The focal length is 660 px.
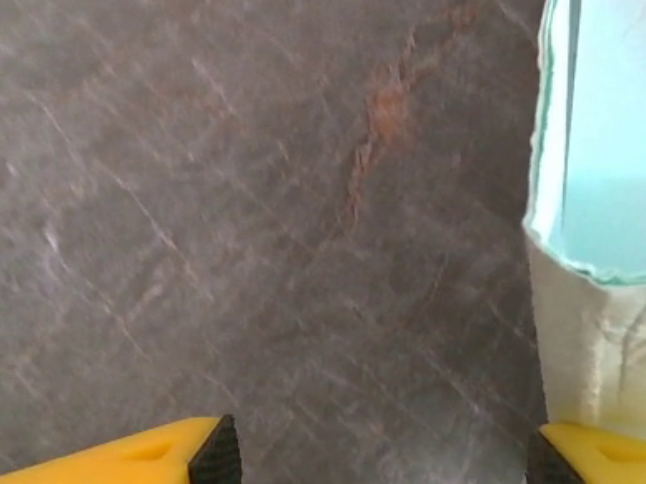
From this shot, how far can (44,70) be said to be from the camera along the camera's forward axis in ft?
0.43

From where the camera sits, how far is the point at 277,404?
12.4 centimetres

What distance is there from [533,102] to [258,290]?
99 millimetres

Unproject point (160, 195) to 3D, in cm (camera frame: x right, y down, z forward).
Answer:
(-3.1, -0.9, 13.0)

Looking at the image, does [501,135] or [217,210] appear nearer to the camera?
[217,210]

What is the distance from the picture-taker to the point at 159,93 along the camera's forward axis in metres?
0.14

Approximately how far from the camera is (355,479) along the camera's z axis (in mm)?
124

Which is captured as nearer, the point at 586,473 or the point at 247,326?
the point at 586,473

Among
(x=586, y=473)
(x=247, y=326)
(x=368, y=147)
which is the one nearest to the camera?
(x=586, y=473)

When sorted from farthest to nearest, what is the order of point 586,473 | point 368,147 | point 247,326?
point 368,147
point 247,326
point 586,473

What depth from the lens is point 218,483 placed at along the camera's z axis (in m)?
0.09

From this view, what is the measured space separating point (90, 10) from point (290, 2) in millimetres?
47

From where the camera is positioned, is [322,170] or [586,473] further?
[322,170]

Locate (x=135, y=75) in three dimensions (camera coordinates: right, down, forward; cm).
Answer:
(-3.8, -3.5, 13.7)

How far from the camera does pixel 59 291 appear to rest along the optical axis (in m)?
0.12

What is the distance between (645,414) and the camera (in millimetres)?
77

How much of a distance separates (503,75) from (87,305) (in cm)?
12.3

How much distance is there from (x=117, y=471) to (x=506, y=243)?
0.11m

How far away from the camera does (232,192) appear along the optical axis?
0.445 feet

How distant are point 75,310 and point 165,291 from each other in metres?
0.01

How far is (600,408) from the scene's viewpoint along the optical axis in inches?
3.12

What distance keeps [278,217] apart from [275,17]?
52 mm

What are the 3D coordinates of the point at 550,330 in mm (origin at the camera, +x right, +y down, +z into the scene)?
(26, 10, 74)
